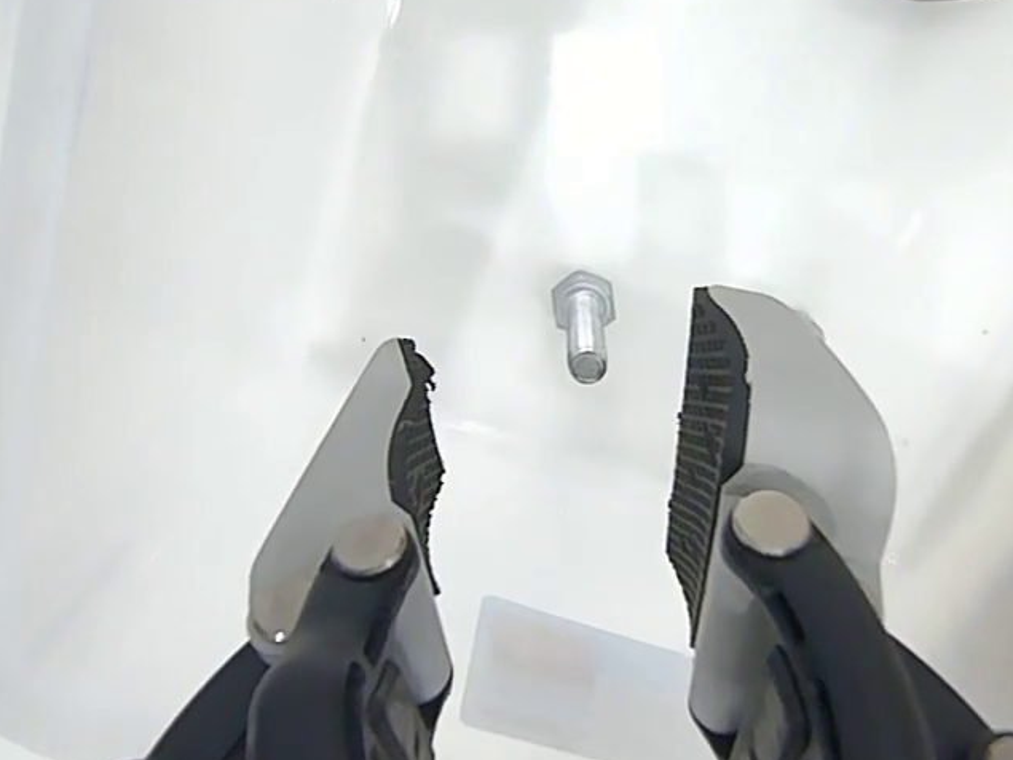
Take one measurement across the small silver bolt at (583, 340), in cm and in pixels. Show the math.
Real size ≈ 2.6 cm
Endpoints: (583, 270), (583, 383)
Size in pixels = 383 - 270 = 113 px
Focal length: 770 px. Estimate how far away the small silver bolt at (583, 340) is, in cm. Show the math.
Depth = focal length * real size / size in pixels = 770 * 2.6 / 113 = 17.7 cm
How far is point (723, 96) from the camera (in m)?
0.16
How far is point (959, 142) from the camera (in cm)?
16.7
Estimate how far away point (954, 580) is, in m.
0.21
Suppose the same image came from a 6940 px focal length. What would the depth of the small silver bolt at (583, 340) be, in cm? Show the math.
Depth = focal length * real size / size in pixels = 6940 * 2.6 / 113 = 159.7 cm
